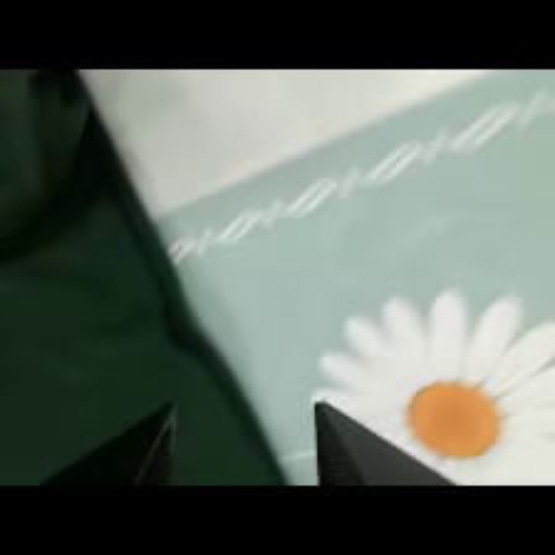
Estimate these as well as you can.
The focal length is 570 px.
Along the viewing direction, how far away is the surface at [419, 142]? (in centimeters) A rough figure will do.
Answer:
It's roughly 22 cm from the lens.
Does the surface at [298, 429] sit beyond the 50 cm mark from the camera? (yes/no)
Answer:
no
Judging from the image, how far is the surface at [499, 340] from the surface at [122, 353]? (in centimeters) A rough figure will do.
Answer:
Best guess: 18 cm.
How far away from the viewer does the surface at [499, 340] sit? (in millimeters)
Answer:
236 mm.
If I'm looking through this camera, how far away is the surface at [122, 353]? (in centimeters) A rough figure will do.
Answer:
That's 30 cm.
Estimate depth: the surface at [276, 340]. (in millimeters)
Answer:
About 271 mm.
